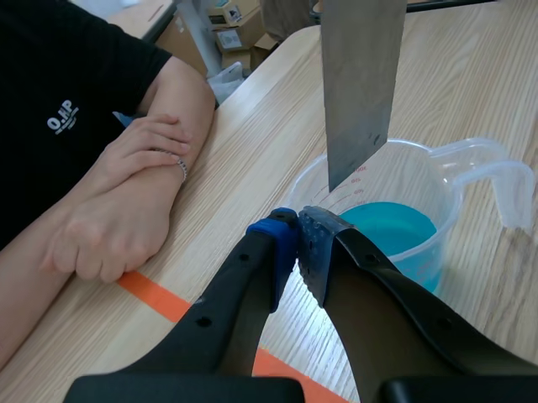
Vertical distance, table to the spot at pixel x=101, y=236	2.2 inches
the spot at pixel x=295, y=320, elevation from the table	0.0 inches
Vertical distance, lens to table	8.8 inches
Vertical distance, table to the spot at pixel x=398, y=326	5.9 inches
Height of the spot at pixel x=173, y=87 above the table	2.4 inches
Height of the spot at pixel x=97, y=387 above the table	7.3 inches
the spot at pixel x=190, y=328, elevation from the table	6.7 inches
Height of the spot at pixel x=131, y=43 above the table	4.7 inches
